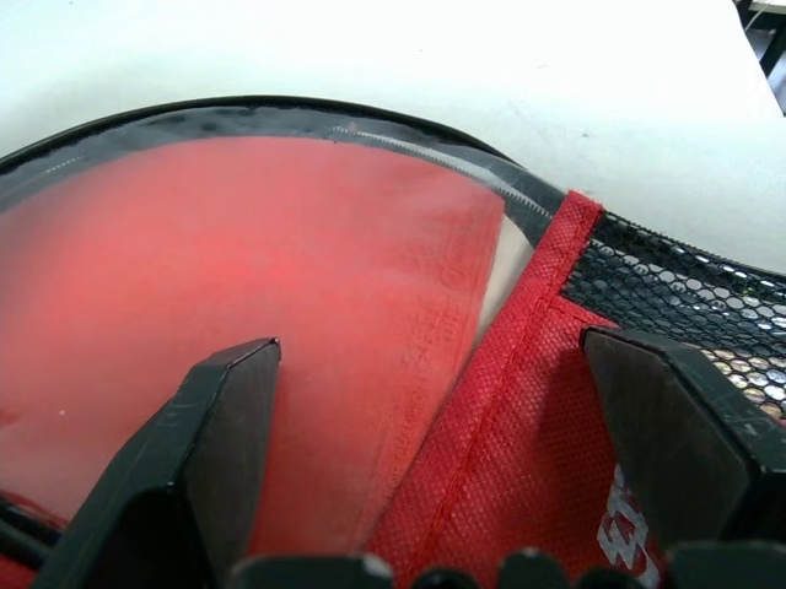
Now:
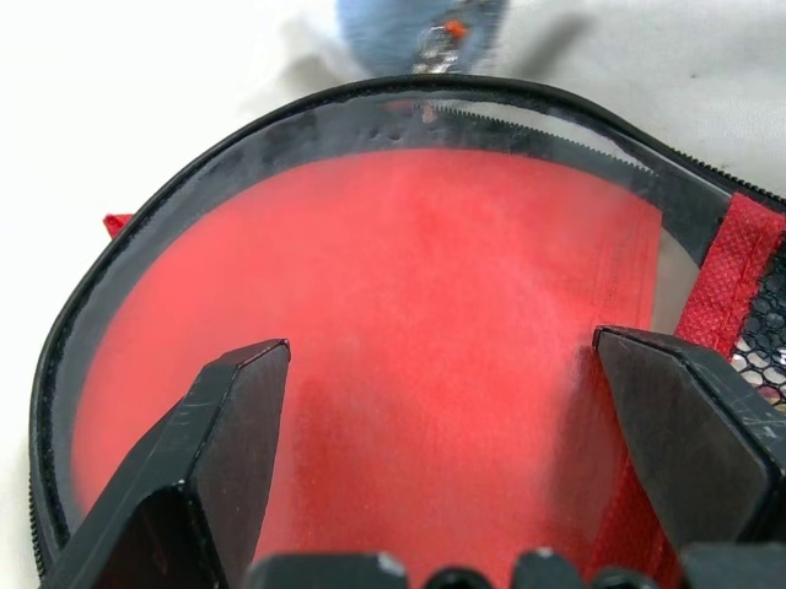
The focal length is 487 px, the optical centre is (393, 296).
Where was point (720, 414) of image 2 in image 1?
on the gripper
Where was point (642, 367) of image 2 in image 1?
on the gripper
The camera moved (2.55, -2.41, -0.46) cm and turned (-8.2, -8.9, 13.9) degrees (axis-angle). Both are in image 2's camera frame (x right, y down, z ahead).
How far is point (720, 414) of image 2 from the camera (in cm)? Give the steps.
In image 1: it moves with the camera, so can't triangulate
Depth ≈ 6.5 cm
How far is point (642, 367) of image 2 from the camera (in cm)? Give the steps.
In image 1: it moves with the camera, so can't triangulate
Depth ≈ 8.5 cm
